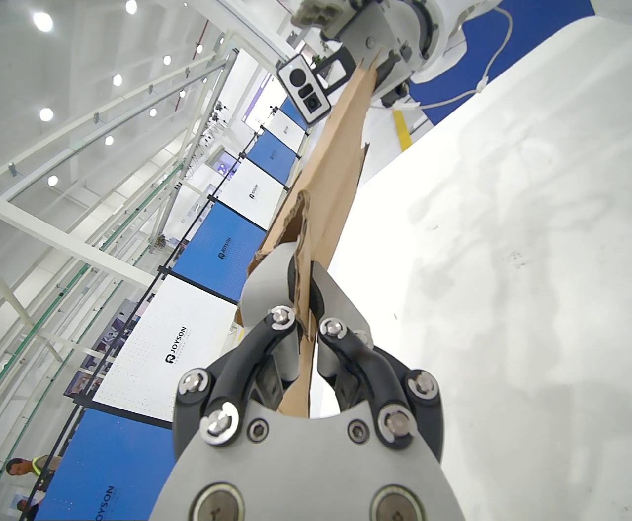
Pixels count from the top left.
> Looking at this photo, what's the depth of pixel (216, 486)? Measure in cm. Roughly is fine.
5
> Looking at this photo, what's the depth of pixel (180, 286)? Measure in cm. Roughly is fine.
267
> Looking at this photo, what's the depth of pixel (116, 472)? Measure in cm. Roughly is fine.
167
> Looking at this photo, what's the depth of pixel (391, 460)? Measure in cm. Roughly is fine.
5
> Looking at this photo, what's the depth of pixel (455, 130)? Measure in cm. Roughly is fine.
46
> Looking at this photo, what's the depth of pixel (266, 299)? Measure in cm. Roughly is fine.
10
